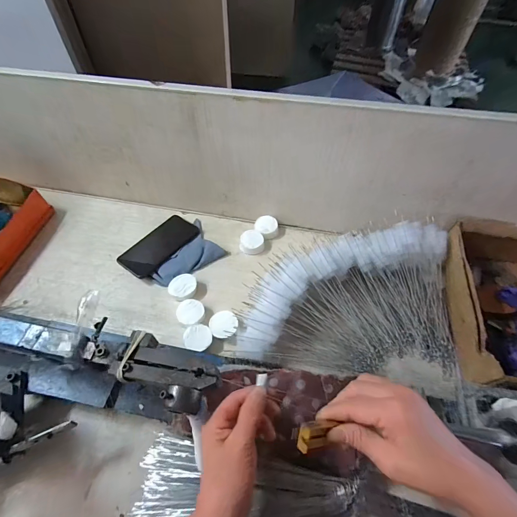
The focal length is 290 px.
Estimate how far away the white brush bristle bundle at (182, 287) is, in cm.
53.6
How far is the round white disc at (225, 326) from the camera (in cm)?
48.7
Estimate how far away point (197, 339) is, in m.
0.47
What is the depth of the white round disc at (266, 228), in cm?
61.9
